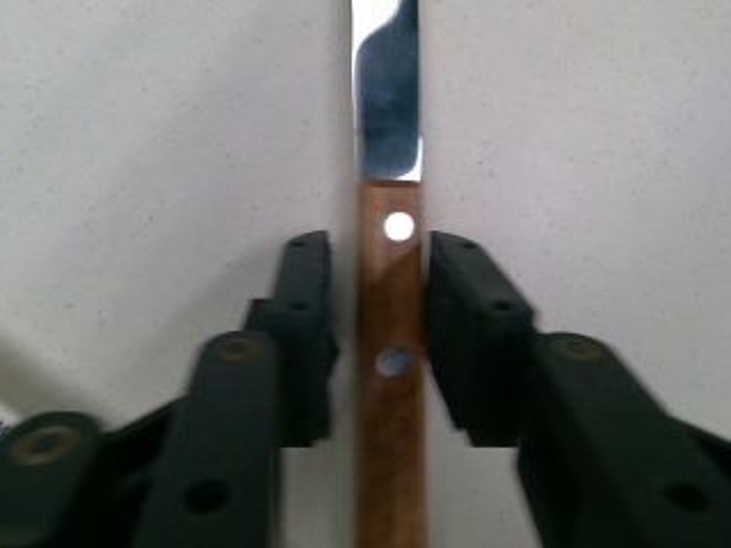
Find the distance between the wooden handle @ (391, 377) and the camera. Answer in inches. Around 3.7 inches.
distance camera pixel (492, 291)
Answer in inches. Around 3.1 inches.
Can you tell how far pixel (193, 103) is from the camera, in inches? Around 4.2 inches.
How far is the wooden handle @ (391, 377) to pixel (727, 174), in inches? Around 3.9 inches.
